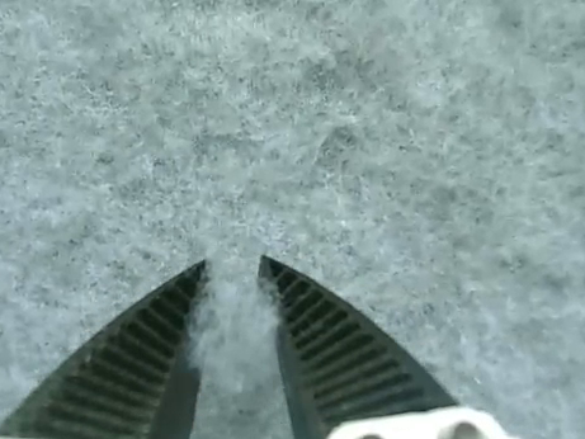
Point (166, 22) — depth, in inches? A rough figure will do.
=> approx. 5 in
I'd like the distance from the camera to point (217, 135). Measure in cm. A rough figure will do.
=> approx. 14 cm
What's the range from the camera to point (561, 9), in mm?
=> approx. 142 mm
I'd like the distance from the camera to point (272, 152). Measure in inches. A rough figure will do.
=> approx. 5 in
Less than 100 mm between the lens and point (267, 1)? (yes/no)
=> no
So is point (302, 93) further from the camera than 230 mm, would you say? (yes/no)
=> no
